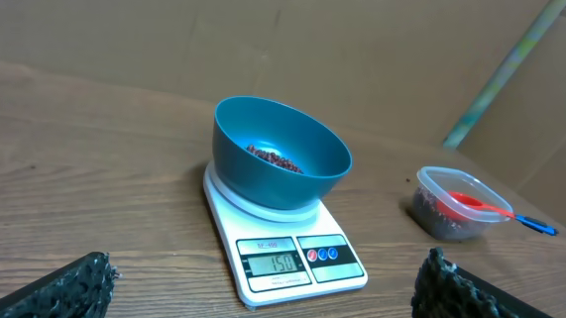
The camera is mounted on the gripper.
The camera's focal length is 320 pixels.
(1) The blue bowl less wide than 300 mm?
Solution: yes
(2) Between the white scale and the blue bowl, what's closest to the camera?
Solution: the white scale
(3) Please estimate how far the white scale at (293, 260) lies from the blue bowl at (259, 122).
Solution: 194 mm
